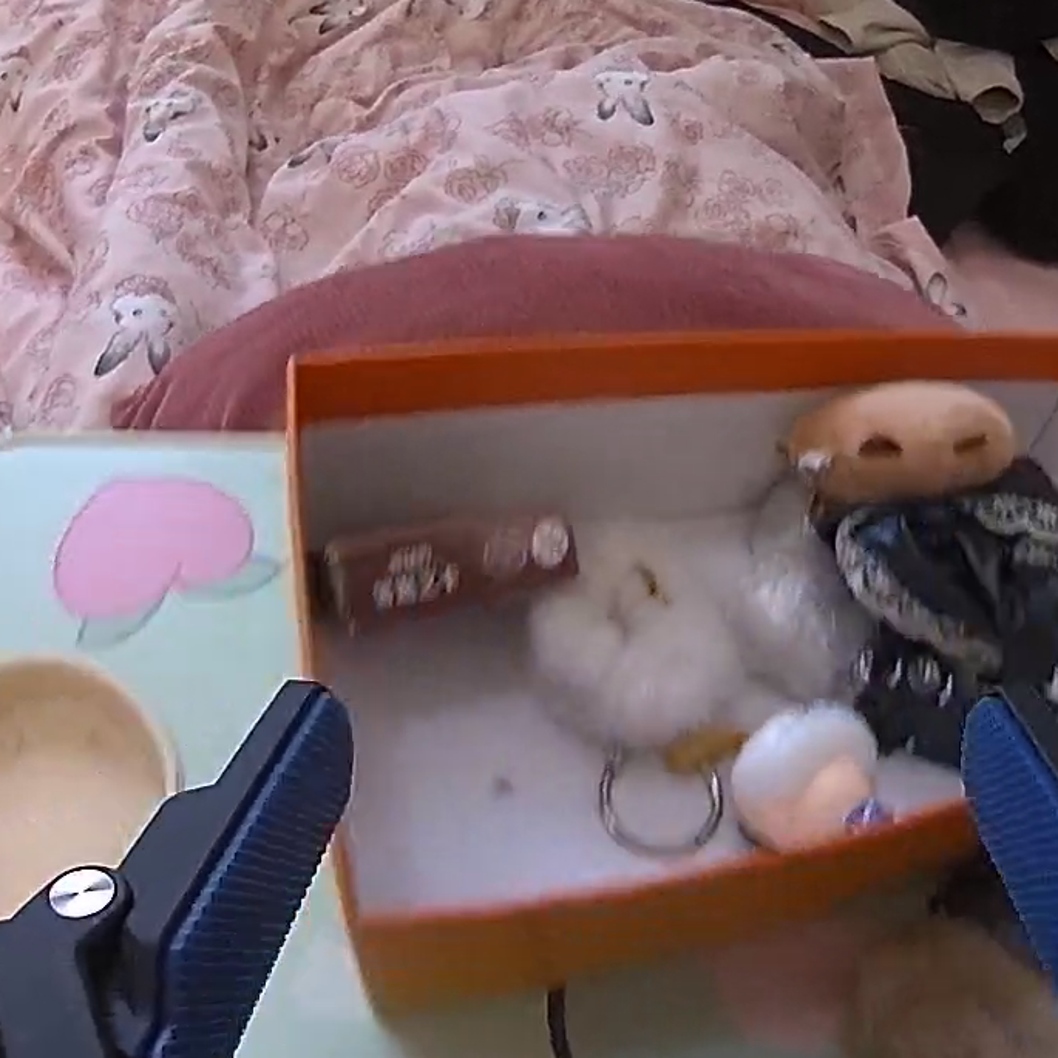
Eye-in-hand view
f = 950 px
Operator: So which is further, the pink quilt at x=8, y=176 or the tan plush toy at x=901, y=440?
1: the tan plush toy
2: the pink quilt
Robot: 2
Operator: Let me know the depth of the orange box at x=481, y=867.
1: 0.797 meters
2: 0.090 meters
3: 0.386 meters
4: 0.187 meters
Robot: 4
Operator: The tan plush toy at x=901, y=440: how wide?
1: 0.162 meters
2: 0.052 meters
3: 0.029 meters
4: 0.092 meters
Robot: 3
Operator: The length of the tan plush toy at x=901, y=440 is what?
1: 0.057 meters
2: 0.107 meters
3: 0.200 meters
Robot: 1
